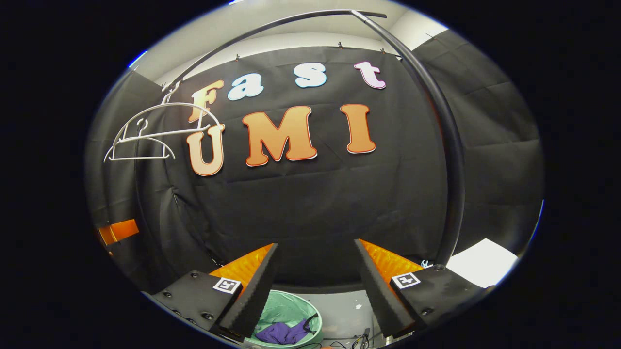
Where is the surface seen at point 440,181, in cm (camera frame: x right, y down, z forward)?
(83.6, 1.8, 75.3)

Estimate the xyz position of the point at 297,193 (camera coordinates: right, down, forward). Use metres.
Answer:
(-0.073, 0.088, 0.791)

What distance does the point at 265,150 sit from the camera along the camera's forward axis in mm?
770

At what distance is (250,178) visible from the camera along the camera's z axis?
781mm

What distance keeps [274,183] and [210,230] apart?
0.64 meters

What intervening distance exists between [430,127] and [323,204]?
0.89 m

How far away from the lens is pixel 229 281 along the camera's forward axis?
6.5 cm

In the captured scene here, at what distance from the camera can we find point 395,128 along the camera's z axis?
2.501ft

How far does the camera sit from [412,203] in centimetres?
78.2

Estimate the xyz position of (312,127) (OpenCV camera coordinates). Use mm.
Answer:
(5, -303, 766)

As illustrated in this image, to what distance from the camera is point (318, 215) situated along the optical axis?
2.633 ft

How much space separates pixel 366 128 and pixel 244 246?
1.08 meters

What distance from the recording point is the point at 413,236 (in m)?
0.80

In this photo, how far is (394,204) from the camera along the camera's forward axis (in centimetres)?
79.3

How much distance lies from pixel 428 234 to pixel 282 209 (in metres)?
1.01

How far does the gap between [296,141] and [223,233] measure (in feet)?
2.61

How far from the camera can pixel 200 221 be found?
855 mm

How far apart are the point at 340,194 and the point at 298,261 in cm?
55.6
